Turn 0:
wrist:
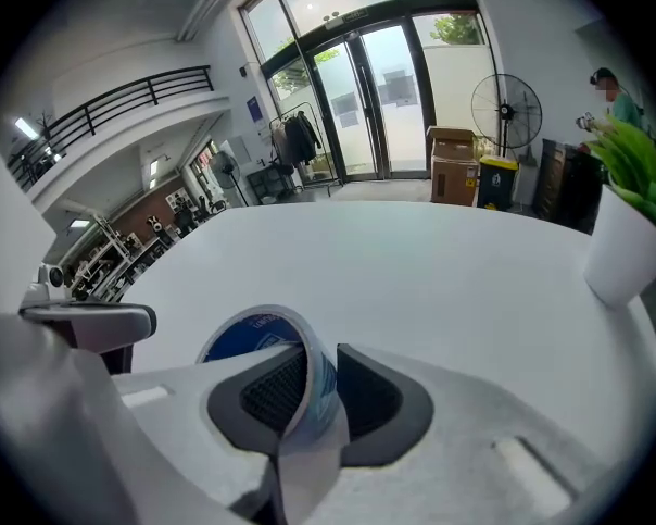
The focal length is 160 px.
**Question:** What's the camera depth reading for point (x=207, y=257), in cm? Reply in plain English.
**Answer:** Relative to the camera, point (x=207, y=257) sits at a depth of 32.8 cm.

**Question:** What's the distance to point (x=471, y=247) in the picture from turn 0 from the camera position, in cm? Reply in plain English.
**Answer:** As far as I can tell, point (x=471, y=247) in the picture from turn 0 is 15.1 cm from the camera.

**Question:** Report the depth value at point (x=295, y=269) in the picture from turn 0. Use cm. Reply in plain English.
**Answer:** In camera coordinates, point (x=295, y=269) in the picture from turn 0 has a depth of 21.0 cm.

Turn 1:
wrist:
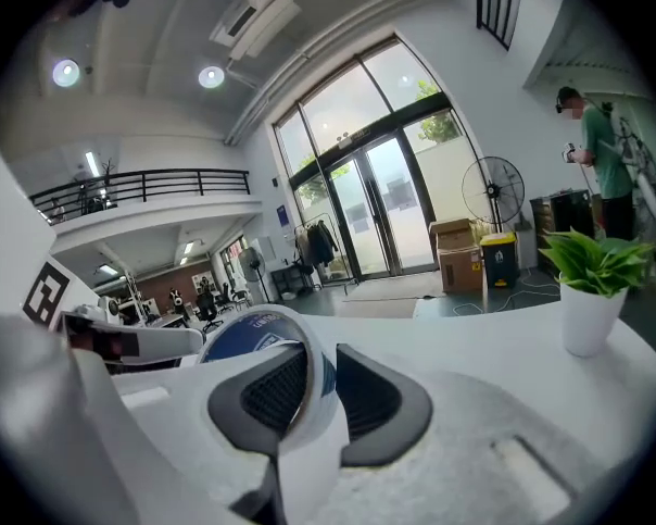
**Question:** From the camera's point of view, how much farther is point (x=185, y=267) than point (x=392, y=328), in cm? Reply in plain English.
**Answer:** Measured from the camera, point (x=185, y=267) sits behind point (x=392, y=328) by 581.0 cm.

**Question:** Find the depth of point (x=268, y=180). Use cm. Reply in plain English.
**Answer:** From where the picture was taken, point (x=268, y=180) is about 368.5 cm away.

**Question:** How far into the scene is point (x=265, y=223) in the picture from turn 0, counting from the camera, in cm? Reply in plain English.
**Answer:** As far as I can tell, point (x=265, y=223) in the picture from turn 0 is 36.5 cm from the camera.

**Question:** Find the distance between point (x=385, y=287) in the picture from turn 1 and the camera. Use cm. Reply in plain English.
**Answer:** The estimated depth of point (x=385, y=287) in the picture from turn 1 from the camera is 264.2 cm.

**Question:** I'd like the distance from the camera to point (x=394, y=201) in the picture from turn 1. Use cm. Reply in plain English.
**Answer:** The distance from the camera to point (x=394, y=201) in the picture from turn 1 is 259.1 cm.

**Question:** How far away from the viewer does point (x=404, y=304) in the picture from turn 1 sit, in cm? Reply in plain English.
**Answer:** The picture puts point (x=404, y=304) in the picture from turn 1 at a depth of 190.3 cm.

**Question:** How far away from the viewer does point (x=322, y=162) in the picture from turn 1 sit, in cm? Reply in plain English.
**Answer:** Point (x=322, y=162) in the picture from turn 1 appears at a camera distance of 307.2 cm.

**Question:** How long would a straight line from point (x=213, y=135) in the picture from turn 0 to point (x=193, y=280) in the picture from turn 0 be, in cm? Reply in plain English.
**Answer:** The Euclidean distance from point (x=213, y=135) in the picture from turn 0 to point (x=193, y=280) in the picture from turn 0 measures 535.0 cm.

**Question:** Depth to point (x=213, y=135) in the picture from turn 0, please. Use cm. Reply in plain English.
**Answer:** Looking through the camera, point (x=213, y=135) in the picture from turn 0 is about 320.4 cm away.

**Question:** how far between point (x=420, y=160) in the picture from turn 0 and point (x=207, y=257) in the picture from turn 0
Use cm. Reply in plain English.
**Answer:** Measured in 3D, the distance from point (x=420, y=160) in the picture from turn 0 to point (x=207, y=257) in the picture from turn 0 is 286.9 cm.

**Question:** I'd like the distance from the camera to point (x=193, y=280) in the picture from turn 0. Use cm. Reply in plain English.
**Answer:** Point (x=193, y=280) in the picture from turn 0 appears at a camera distance of 26.7 cm.

